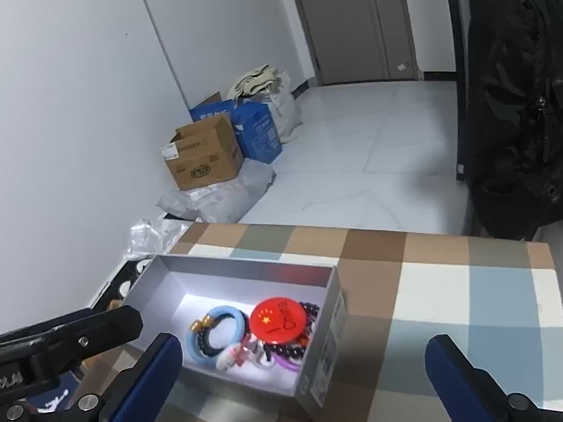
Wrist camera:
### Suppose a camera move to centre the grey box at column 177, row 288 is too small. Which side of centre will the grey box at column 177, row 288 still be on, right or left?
Left.

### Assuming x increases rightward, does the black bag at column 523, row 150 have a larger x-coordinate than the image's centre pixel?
Yes.

